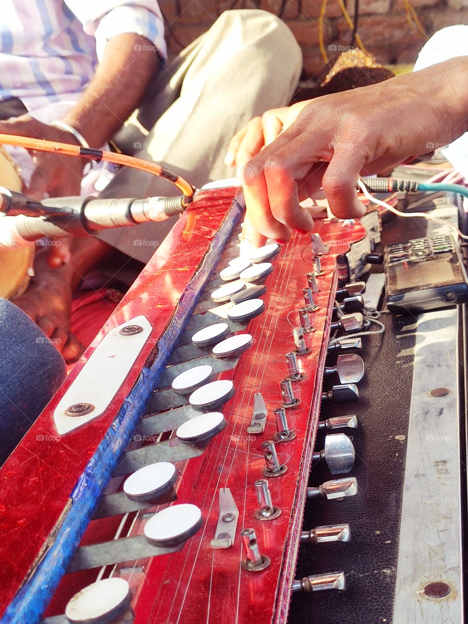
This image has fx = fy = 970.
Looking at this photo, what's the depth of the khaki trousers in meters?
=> 1.44
